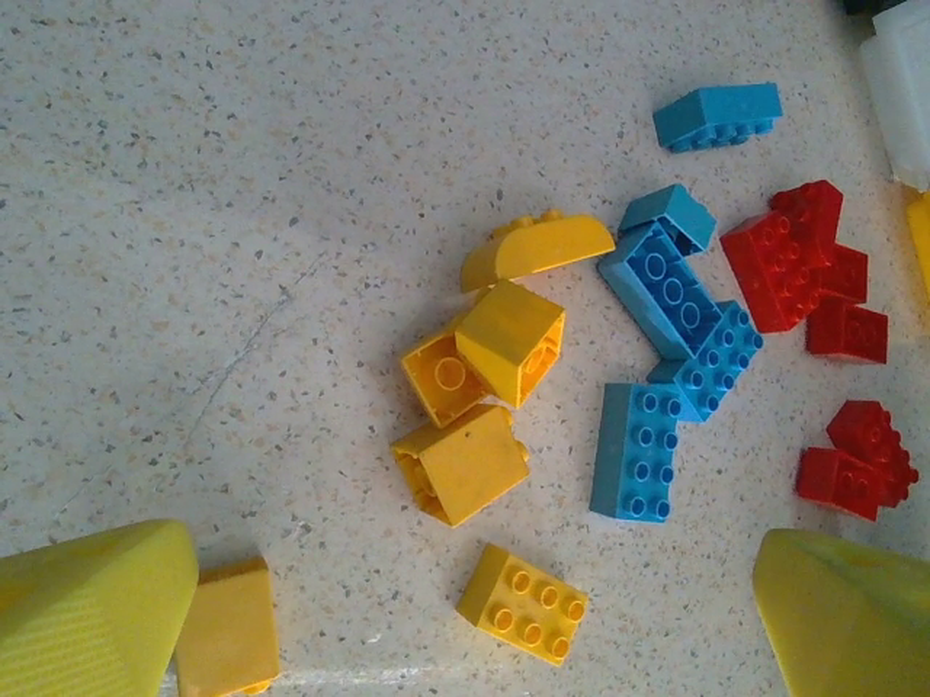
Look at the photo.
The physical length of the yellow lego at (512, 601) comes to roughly 5.1cm.
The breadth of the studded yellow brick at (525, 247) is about 2.3cm.
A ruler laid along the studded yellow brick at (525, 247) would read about 6.2cm.
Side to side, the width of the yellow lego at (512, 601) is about 3.1cm.
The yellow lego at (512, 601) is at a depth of 23.1cm.
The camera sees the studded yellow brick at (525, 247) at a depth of 22.8cm.
